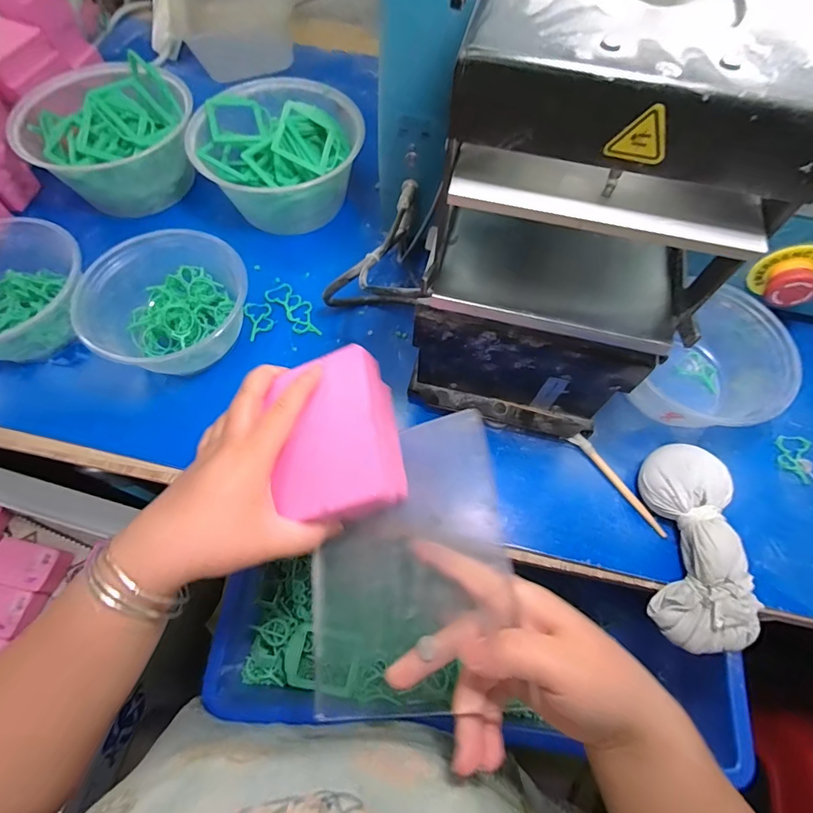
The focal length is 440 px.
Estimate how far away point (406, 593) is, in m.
0.279
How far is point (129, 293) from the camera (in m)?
0.361
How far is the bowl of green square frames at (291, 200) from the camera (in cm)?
45.8
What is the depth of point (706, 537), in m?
0.299
